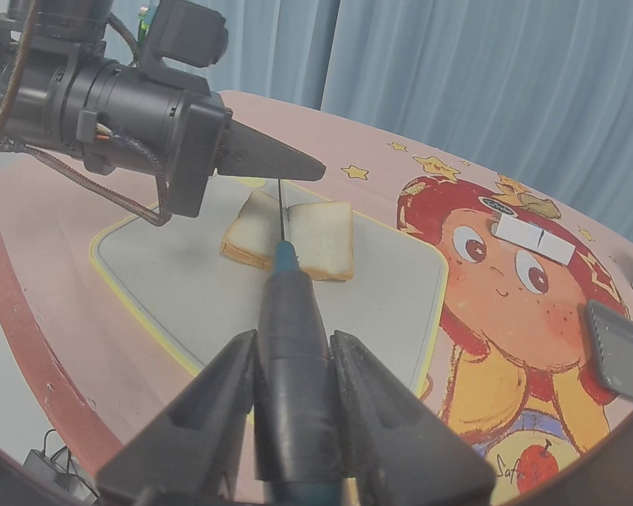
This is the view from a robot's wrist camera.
the camera and the bread @ <317, 240> more than 10 cm apart? Answer: Yes.
is the point at <482, 137> closer than 48 cm to the camera Answer: No.
How much larger is the depth of the point at <385, 184> than that of the point at <381, 289>? Use centimeters. Leave out the unit. Answer: 12.1
Tell me the distance from the viewpoint to the grey board @ <181, 287>. Use centimeters. Leave out the unit. Answer: 16.5
How far is the point at <427, 341> from where the picture was taken? Use centimeters. Leave out the unit. Answer: 17.0
How distant is the grey board @ <181, 287> from the point at <427, 341>? Use centimeters. Leave out the unit. Answer: 17.1
Which object has the greater depth, the point at <457, 16> or the point at <419, 187>? Answer: point at <457, 16>
Is the point at <203, 361> at less than 5.6 cm from the camera? Answer: No.
